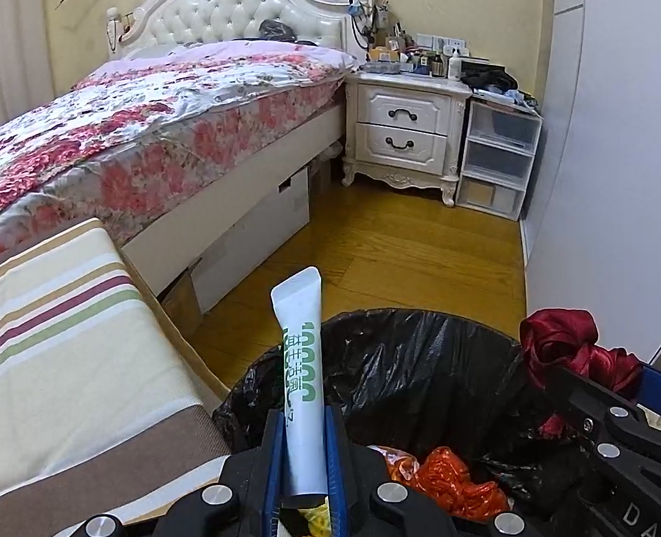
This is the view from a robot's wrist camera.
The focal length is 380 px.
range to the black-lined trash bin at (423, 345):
1.0 ft
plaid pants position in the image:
not in frame
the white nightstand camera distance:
5.1 ft
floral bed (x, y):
(125, 146)
